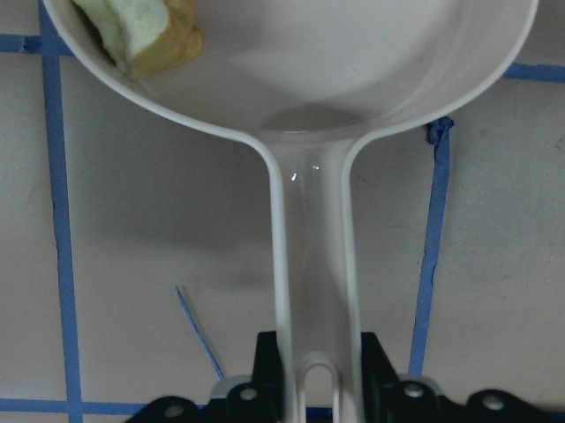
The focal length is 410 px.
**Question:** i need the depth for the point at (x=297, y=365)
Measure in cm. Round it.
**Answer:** 15 centimetres

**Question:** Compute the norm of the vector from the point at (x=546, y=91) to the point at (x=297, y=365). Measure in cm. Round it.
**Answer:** 23 centimetres

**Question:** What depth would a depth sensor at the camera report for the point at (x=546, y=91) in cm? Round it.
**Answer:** 25 centimetres

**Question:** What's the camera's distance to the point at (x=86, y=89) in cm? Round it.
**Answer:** 24 centimetres

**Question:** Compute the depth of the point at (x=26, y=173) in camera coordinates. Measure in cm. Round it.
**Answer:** 25 centimetres

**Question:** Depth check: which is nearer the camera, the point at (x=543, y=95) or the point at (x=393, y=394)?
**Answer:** The point at (x=393, y=394)

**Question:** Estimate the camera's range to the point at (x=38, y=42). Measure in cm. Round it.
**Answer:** 23 centimetres

